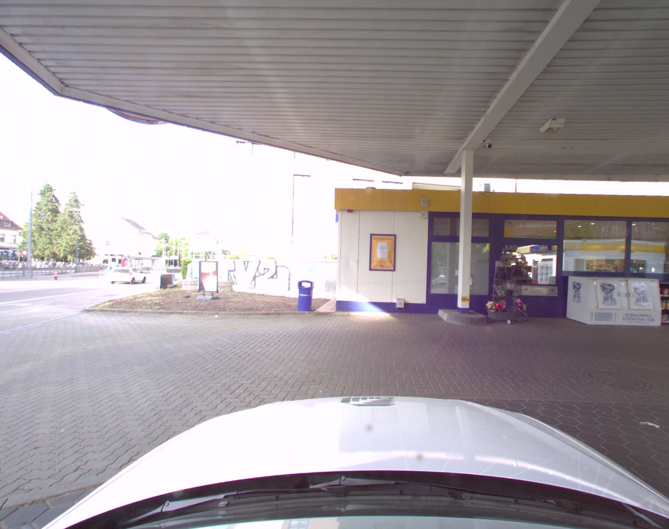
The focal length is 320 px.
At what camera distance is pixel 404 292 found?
9.16m

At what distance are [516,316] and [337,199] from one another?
570cm

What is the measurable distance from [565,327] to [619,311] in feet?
5.57

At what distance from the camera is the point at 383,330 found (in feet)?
23.5

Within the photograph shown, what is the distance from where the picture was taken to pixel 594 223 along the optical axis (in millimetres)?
9517

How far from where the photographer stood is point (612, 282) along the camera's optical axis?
7.65m

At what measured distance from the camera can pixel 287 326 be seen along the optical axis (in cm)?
790

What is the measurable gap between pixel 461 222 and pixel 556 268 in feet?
10.3

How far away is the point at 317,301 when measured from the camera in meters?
13.8

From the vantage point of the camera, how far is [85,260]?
70.9 meters

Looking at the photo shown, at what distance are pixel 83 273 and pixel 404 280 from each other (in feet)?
170

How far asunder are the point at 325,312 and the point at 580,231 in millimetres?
10231

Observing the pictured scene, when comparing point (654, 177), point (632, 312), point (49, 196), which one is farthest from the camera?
point (49, 196)

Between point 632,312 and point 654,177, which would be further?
point 654,177

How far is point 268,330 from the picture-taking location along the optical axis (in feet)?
25.0

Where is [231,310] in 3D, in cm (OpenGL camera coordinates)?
(-316, -141, -1037)

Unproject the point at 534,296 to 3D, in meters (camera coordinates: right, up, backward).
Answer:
(5.75, -0.88, -8.74)

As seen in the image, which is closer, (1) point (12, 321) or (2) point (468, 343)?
(2) point (468, 343)

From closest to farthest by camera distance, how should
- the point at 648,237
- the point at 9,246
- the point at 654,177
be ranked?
the point at 654,177 < the point at 648,237 < the point at 9,246

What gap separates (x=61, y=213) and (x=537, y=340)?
89.4 m

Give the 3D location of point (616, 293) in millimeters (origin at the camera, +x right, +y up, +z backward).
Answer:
(7210, -711, -7619)

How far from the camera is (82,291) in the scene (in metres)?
21.6

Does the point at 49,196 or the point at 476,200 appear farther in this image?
the point at 49,196
